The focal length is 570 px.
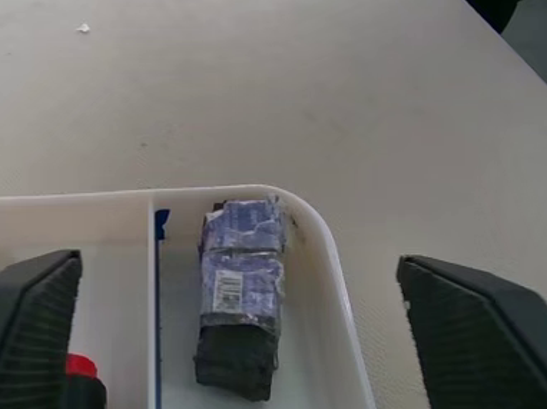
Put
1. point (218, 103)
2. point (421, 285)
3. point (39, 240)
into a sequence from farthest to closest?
1. point (218, 103)
2. point (39, 240)
3. point (421, 285)

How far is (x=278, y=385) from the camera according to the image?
4.88 inches

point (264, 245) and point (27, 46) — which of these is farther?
point (27, 46)

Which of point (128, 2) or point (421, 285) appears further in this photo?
point (128, 2)

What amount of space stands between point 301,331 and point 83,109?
3.73 inches

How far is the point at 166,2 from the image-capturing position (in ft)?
0.68

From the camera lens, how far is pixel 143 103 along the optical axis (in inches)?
6.79

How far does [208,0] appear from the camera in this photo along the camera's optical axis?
0.689ft

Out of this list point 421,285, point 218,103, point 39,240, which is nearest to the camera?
point 421,285

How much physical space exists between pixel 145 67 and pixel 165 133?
3.3 cm

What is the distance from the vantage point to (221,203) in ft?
0.45

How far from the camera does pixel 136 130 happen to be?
0.16 m

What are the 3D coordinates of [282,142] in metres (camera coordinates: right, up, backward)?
(0.002, 0.018, -0.164)

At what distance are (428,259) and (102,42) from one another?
13.9 cm

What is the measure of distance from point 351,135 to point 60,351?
106 mm

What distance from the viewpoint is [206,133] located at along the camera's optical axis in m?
0.17

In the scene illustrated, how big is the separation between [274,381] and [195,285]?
0.03 m

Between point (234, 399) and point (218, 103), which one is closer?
point (234, 399)

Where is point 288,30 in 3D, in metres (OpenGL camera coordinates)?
(0.005, 0.060, -0.200)

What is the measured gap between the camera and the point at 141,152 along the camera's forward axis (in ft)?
0.52

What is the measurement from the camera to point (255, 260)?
0.407ft

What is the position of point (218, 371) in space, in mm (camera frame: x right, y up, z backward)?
(-12, -35, -117)
